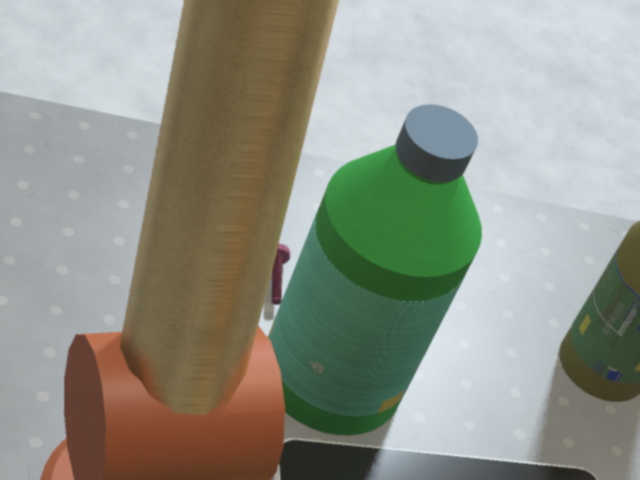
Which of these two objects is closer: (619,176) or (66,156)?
(66,156)

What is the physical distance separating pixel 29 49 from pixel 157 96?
16.5 cm

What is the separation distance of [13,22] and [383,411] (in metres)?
1.397

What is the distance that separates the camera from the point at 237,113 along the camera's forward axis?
1.635 feet

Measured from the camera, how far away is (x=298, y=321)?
2.296ft

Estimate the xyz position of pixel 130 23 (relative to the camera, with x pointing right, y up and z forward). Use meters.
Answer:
(-0.239, 0.273, 2.078)

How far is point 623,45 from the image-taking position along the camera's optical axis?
7.659 feet

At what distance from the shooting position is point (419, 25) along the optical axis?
88.08 inches

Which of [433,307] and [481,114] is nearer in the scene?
[433,307]

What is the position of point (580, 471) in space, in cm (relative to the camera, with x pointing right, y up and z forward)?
(11.8, -10.5, 74.4)

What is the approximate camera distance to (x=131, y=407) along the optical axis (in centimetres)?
56.5

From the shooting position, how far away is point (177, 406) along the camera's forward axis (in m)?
0.569

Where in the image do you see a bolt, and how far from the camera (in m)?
[278,272], 0.775 m

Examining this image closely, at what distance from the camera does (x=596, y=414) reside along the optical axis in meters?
0.781

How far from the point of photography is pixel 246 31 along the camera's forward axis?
482 mm

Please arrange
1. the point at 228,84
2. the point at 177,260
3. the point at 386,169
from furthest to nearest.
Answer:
the point at 386,169, the point at 177,260, the point at 228,84

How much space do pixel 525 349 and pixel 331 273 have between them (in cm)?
16.4

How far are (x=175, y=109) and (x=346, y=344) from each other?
20.3 centimetres
